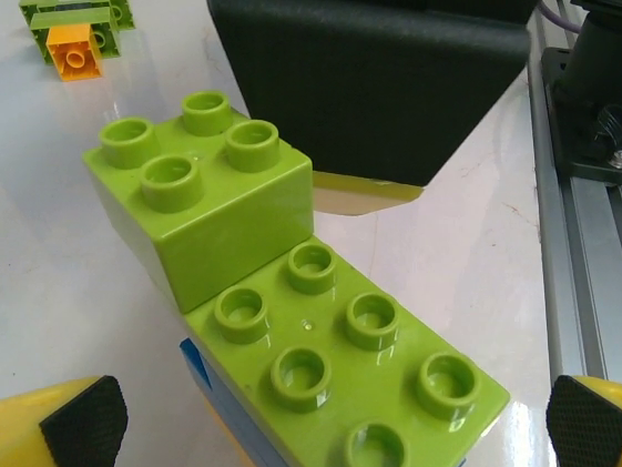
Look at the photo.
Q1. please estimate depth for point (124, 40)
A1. about 43.6 centimeters

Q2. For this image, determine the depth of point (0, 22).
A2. about 46.8 centimeters

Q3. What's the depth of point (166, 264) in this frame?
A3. about 6.8 centimeters

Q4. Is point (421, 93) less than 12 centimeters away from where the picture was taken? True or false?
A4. true

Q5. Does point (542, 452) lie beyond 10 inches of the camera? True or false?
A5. false

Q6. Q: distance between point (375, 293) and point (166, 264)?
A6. about 3.5 centimeters

